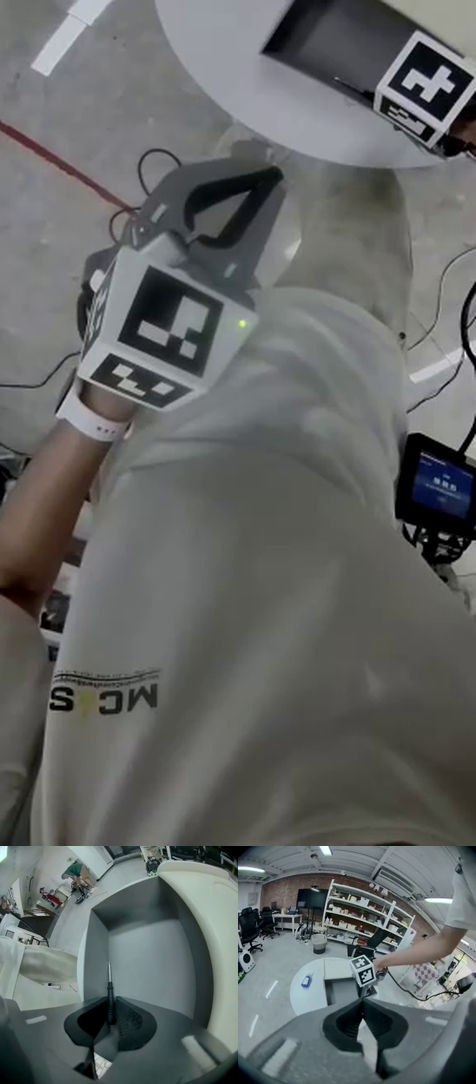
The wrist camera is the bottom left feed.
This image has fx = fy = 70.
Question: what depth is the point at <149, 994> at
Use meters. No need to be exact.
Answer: 0.09 m

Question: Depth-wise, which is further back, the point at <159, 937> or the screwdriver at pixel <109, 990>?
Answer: the screwdriver at pixel <109, 990>

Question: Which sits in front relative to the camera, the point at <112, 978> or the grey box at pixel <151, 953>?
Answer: the grey box at pixel <151, 953>

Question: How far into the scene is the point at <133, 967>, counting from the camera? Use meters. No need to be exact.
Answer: 0.11 m

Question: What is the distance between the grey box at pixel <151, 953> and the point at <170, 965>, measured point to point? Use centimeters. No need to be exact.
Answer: 3 cm

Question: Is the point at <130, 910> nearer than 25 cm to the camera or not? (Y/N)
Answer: Y

